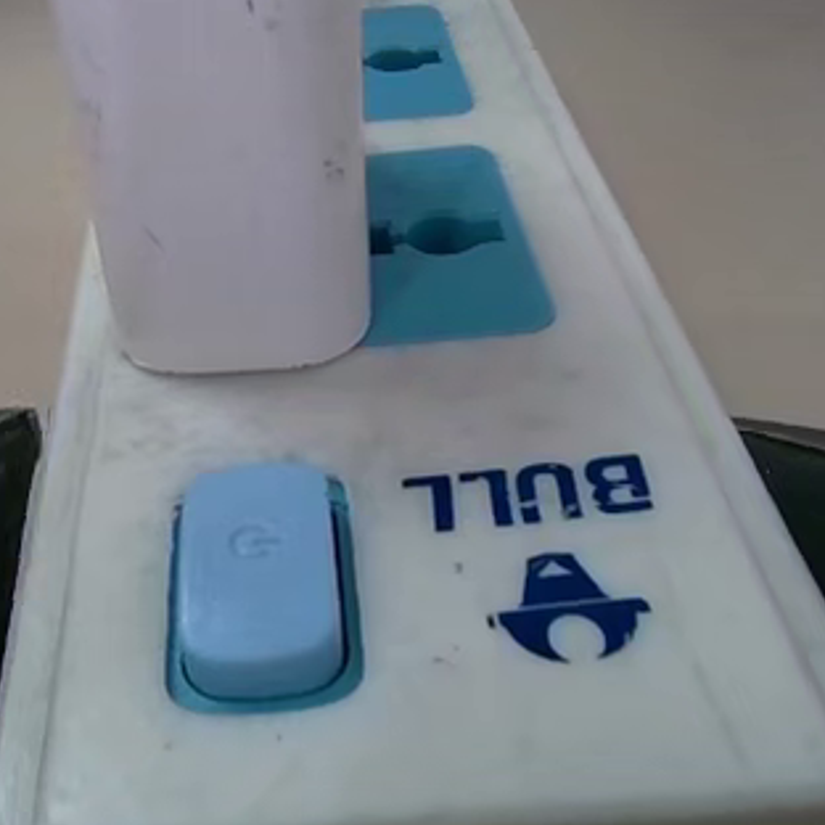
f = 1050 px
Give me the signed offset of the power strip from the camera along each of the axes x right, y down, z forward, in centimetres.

(2.0, 2.0, 6.5)

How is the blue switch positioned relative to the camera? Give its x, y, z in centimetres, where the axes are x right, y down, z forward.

(-0.2, 1.6, 6.8)

